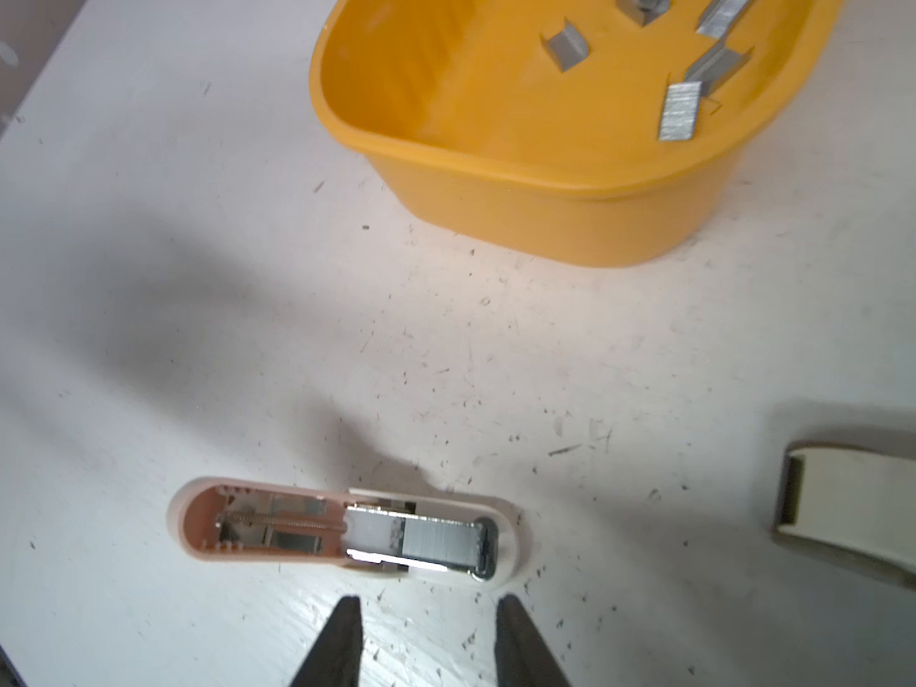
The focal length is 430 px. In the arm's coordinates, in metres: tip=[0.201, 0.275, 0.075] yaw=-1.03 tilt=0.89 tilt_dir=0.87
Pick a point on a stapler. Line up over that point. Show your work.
Stapler: at (348, 533)
Where the gripper would land: (488, 588)
Gap right in the picture ≈ -0.047 m
Gap up in the picture ≈ 0.017 m
Picture right, in the arm's axes = (cos(yaw), sin(yaw)) = (cos(-1.03), sin(-1.03)) = (0.515, -0.857)
Picture up, in the arm's axes = (-sin(yaw), cos(yaw)) = (0.857, 0.515)
Move = gap right × picture right + gap up × picture up = -0.047 × (0.515, -0.857) + 0.017 × (0.857, 0.515) = (-0.010, 0.049) m
New position = tip + move = (0.201, 0.275) + (-0.010, 0.049) = (0.191, 0.324) m
Length of the move = √((-0.010)² + 0.049²) = 0.050 m
Lined up already (within 0.02 m)? 0.050 ≥ 0.02, so no
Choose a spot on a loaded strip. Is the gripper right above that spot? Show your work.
Loaded strip: at (441, 541)
Where the gripper would land: (488, 588)
Gap right in the picture ≈ -0.015 m
Gap up in the picture ≈ 0.014 m
Picture right, in the arm's axes = (cos(yaw), sin(yaw)) = (cos(-1.03), sin(-1.03)) = (0.515, -0.857)
Picture up, in the arm's axes = (-sin(yaw), cos(yaw)) = (0.857, 0.515)
Move = gap right × picture right + gap up × picture up = -0.015 × (0.515, -0.857) + 0.014 × (0.857, 0.515) = (0.004, 0.020) m
New position = tip + move = (0.201, 0.275) + (0.004, 0.020) = (0.205, 0.295) m
Length of the move = √(0.004² + 0.020²) = 0.02040 m
Lined up (within 0.02 m)? 0.02040 ≥ 0.02, so no
